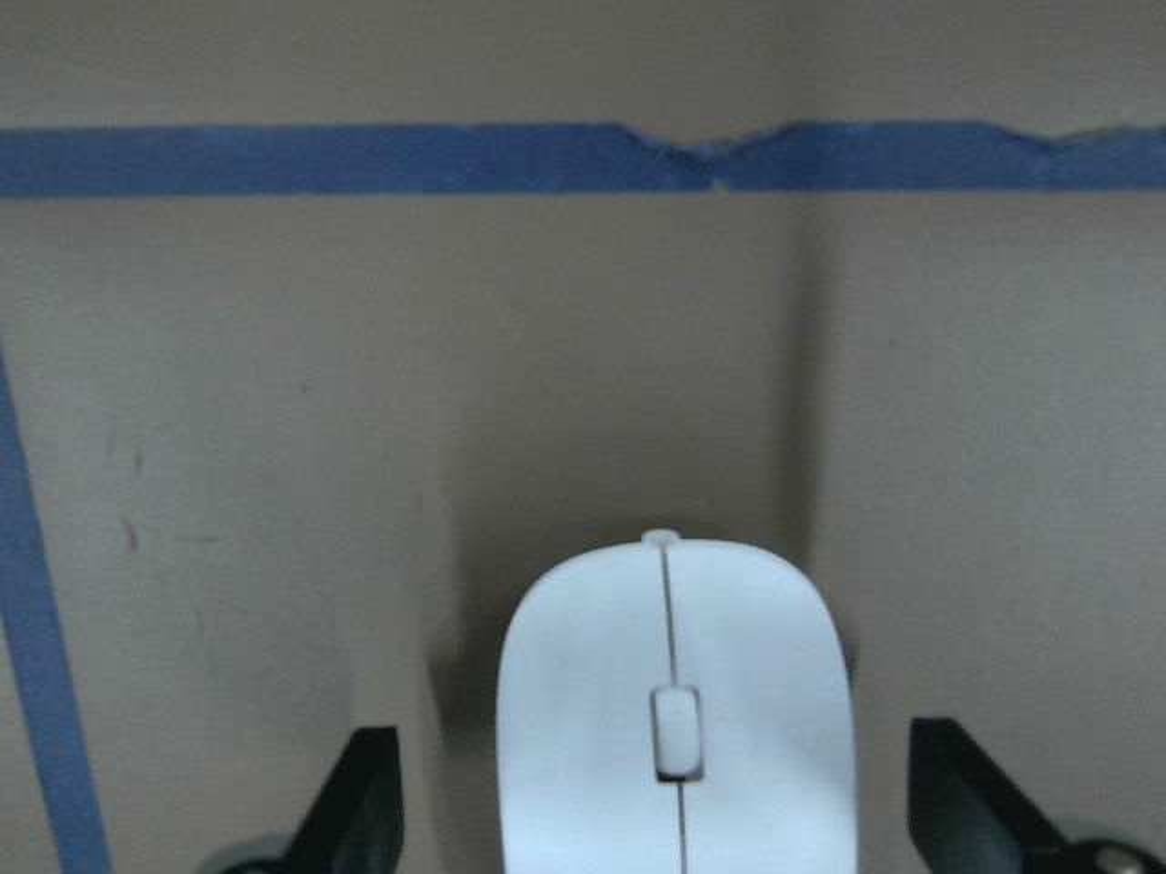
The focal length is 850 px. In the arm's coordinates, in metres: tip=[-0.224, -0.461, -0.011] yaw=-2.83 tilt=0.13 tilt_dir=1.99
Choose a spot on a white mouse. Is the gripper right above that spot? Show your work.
White mouse: pixel (675, 712)
Where the gripper would land: (649, 741)
Gap right in the picture ≈ 0.002 m
Gap up in the picture ≈ 0.022 m
Picture right, in the arm's axes = (cos(yaw), sin(yaw)) = (cos(-2.83), sin(-2.83)) = (-0.952, -0.307)
Picture up, in the arm's axes = (-sin(yaw), cos(yaw)) = (0.307, -0.952)
Move = gap right * picture right + gap up * picture up = 0.002 * (-0.952, -0.307) + 0.022 * (0.307, -0.952) = (0.005, -0.022) m
Goal = tip + move = (-0.224, -0.461) + (0.005, -0.022) = (-0.219, -0.483) m
Distance to move = sqrt(0.005^2 + (-0.022)^2) = 0.023 m
Lined up (within 0.02 m)? 0.023 >= 0.02, so no
